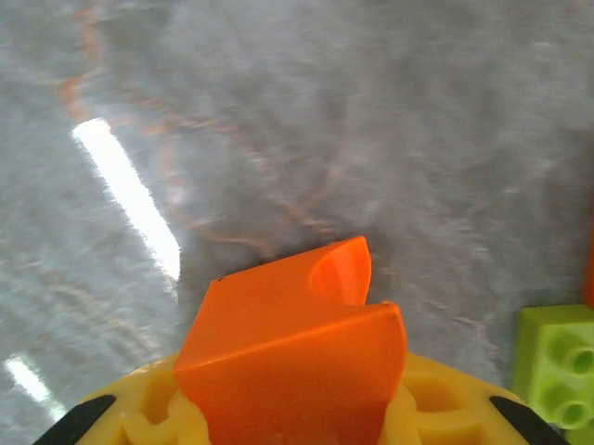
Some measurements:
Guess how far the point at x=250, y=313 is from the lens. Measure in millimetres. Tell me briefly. It's 68 millimetres away.
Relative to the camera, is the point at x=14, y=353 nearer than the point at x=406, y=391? no
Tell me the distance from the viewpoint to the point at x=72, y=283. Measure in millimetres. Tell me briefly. I'd say 90 millimetres.
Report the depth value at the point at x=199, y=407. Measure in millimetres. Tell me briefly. The camera is 62 millimetres from the point at x=199, y=407.
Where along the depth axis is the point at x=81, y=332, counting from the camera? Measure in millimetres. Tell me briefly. About 94 millimetres from the camera.
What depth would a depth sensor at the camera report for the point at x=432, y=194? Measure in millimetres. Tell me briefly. The depth is 90 millimetres.
